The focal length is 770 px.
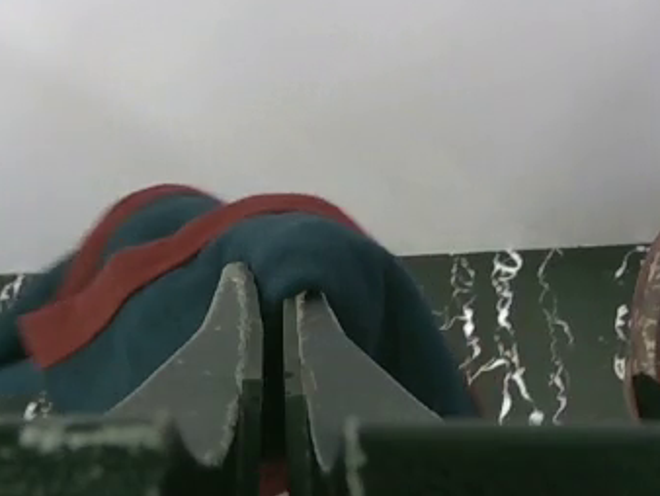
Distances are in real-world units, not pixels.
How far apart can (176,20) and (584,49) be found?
1.045 feet

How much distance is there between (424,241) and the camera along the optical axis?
807 millimetres

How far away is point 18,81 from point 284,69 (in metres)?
0.254

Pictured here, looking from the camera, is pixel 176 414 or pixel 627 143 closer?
pixel 176 414

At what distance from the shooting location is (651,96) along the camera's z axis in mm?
609

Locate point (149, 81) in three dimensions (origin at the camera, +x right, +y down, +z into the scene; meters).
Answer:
(-0.160, -0.148, 0.659)

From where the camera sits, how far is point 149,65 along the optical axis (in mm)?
645

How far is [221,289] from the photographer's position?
5.13 inches

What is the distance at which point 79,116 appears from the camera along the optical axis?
711mm

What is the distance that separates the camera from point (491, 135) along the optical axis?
666 mm

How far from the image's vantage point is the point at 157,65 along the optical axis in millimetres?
644

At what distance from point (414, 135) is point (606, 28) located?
0.184 m

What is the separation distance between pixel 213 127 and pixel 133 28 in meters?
0.126

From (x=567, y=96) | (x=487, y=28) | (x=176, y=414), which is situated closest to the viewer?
(x=176, y=414)

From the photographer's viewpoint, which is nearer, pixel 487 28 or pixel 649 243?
pixel 487 28

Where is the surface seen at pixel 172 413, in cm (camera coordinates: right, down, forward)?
(-1.6, 1.7, 8.1)

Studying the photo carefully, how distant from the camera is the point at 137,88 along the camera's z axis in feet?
2.199

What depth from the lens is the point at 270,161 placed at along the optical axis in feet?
2.396

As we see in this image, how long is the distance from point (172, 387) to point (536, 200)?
68.2 centimetres

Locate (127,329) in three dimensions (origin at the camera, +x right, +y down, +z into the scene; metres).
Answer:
(-0.045, 0.018, 0.171)

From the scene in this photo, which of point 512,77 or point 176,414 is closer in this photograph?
point 176,414

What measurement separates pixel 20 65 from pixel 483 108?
1.345 ft

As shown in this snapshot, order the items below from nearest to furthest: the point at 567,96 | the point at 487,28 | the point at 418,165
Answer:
the point at 487,28 < the point at 567,96 < the point at 418,165
